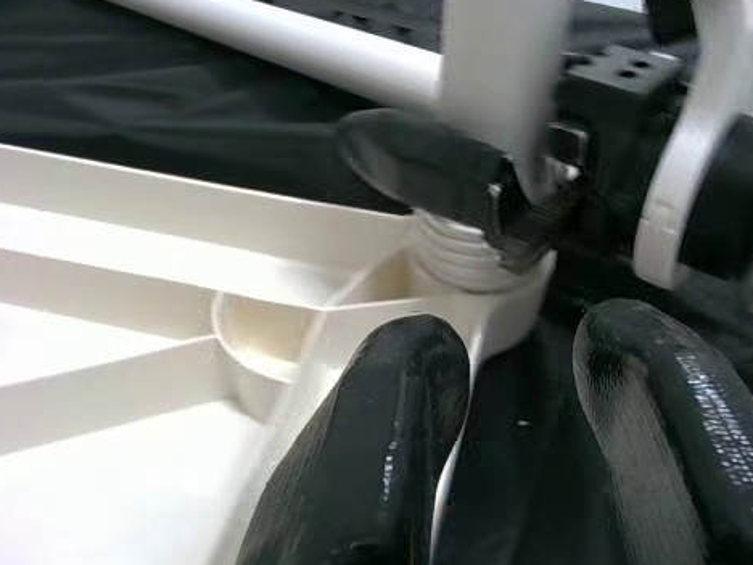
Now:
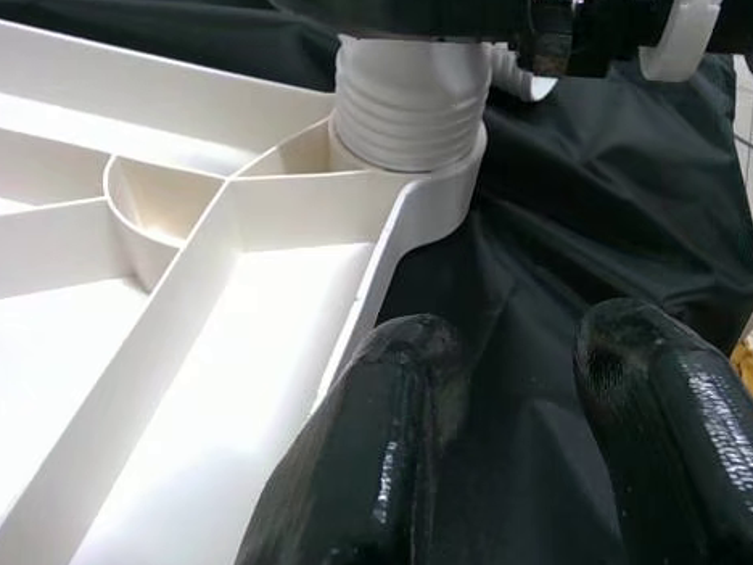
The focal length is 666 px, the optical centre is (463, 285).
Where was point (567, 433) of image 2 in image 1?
hidden
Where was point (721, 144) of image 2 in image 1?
hidden
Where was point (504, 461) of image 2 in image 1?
[586, 549]
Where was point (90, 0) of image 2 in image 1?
[167, 125]
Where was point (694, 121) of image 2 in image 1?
hidden
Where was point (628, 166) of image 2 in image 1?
hidden
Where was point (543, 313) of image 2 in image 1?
hidden
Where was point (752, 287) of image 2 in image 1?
out of view
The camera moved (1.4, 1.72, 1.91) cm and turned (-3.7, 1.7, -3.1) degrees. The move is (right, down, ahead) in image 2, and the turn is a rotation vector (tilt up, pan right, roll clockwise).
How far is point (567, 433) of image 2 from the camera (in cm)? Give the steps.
Same point in image 1: hidden, so can't triangulate
Depth ≈ 17.3 cm
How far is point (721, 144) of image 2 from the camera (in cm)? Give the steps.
Same point in image 1: hidden, so can't triangulate
Depth ≈ 28.6 cm
